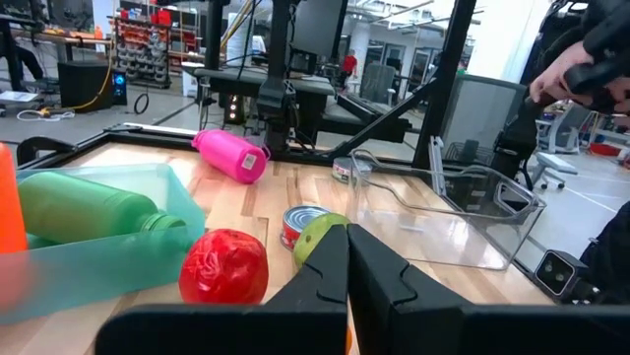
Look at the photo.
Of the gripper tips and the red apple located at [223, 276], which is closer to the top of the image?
The gripper tips
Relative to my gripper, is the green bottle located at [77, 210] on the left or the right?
Left
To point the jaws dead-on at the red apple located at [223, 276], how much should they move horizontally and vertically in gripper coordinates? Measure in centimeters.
Left by 8.8 centimeters and down by 10.8 centimeters
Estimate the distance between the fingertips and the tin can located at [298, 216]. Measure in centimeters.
Approx. 33.2 centimeters
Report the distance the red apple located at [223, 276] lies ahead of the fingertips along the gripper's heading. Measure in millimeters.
Approx. 123 millimeters
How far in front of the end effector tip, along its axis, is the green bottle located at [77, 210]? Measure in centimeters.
Approx. 18.7 centimeters
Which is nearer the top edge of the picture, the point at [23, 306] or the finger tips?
The finger tips
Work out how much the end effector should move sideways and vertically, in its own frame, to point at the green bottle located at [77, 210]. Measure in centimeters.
Left by 25.0 centimeters and down by 7.9 centimeters
